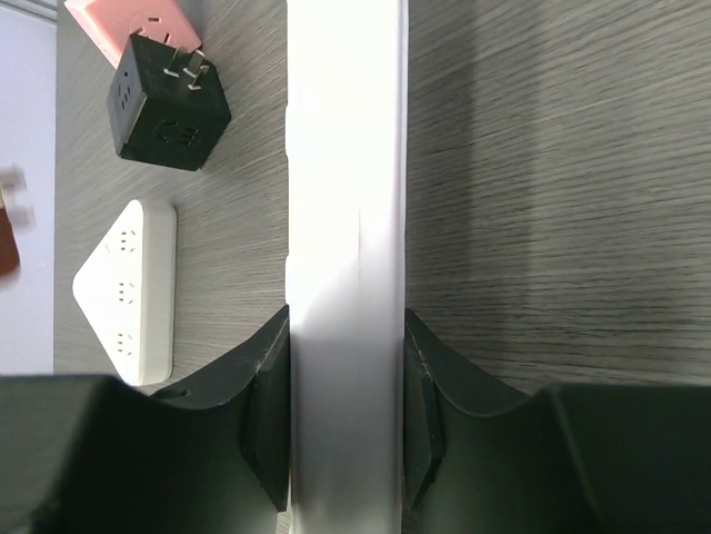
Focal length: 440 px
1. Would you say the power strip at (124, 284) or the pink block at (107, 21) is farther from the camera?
The power strip.
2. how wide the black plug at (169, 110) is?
~8.4 centimetres.
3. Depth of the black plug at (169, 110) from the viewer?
~27.9 centimetres.
